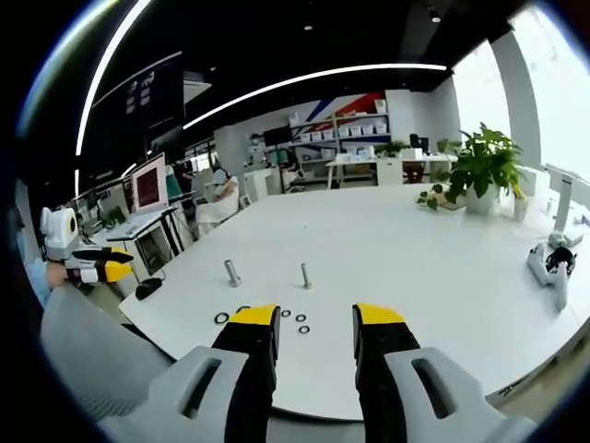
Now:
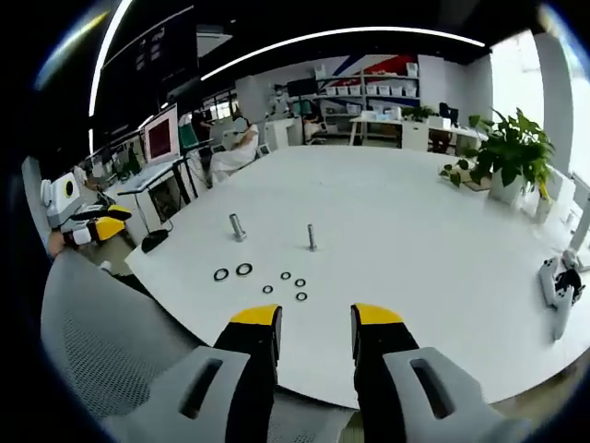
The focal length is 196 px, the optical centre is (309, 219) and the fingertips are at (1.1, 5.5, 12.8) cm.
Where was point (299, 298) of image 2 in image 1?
[301, 331]
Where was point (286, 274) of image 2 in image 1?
[286, 312]
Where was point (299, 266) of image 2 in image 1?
[297, 303]
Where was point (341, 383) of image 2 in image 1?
[341, 396]
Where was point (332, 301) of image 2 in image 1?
[333, 329]
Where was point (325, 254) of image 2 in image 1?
[320, 288]
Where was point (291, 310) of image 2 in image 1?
[293, 342]
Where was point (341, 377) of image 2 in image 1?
[341, 389]
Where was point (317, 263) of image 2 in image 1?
[314, 298]
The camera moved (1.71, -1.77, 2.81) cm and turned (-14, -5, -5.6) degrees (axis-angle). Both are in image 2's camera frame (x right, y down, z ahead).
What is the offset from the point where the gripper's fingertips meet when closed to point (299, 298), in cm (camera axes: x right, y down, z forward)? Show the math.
Same point in image 1: (301, 331)
Lens distortion: too large to triangulate
Depth: about 30.6 cm
Right of the camera: about -1.6 cm
Down from the camera: about 12.9 cm
Offset = (right, down, depth) - fingertips = (-1.6, 12.9, 30.6) - (1.1, 5.5, 12.8) = (-2.7, 7.4, 17.8) cm
Between the fingers? no
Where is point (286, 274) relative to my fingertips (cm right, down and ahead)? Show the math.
Same point in image 1: (286, 312)
Lens distortion: too large to triangulate
Depth: about 35.3 cm
Right of the camera: about -4.2 cm
Down from the camera: about 10.2 cm
Offset = (right, down, depth) - fingertips = (-4.2, 10.2, 35.3) - (1.1, 5.5, 12.8) = (-5.3, 4.7, 22.5) cm
Between the fingers? no
